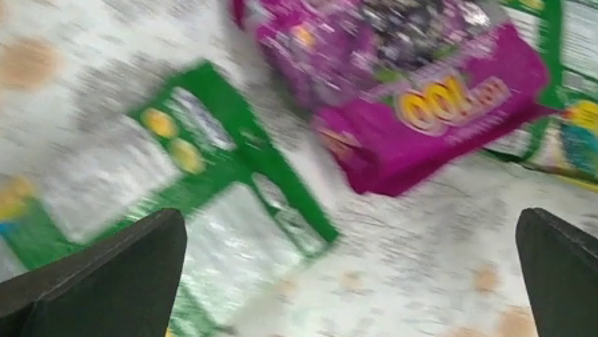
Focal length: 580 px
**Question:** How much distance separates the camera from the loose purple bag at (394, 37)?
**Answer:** The depth is 318 millimetres.

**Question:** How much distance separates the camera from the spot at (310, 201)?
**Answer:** The depth is 340 millimetres.

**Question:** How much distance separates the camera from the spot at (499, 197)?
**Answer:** The depth is 372 millimetres.

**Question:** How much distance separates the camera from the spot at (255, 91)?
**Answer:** The depth is 353 millimetres.

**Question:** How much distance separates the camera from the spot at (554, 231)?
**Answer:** The depth is 119 millimetres.

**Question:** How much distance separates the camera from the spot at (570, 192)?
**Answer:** The depth is 384 millimetres.

